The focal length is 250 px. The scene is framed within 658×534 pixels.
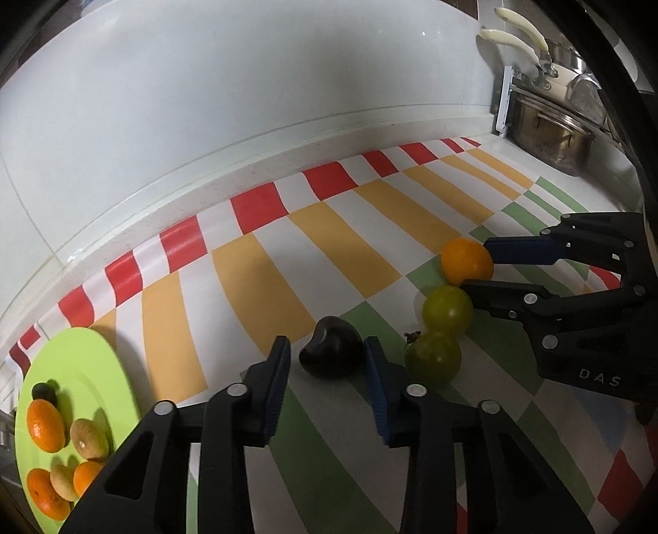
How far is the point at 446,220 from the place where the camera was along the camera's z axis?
7.63 inches

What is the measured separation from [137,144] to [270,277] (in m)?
0.159

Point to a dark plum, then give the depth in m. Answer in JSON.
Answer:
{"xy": [331, 352], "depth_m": 0.107}

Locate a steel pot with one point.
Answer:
[549,137]

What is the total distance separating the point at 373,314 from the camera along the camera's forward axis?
14.3 cm

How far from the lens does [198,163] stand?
183mm

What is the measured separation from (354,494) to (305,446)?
3.4 cm

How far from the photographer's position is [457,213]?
0.658 ft

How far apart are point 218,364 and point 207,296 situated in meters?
0.053

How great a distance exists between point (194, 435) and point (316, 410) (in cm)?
6.4

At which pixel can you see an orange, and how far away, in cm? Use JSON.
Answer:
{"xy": [466, 261], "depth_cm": 13.1}

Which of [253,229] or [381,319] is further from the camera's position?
[253,229]

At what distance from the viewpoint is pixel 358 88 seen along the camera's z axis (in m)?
0.216

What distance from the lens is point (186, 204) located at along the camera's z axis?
18.7 cm

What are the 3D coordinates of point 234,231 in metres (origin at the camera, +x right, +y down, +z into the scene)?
(-0.078, -0.041, 0.204)

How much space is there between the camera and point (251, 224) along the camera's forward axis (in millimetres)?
207

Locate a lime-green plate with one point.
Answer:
(88, 369)

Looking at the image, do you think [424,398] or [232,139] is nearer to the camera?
[424,398]

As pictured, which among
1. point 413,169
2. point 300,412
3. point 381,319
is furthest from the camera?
point 413,169

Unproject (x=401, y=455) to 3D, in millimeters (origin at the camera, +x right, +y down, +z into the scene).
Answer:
(35, 81, 91)

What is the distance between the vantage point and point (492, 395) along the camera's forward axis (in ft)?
0.335
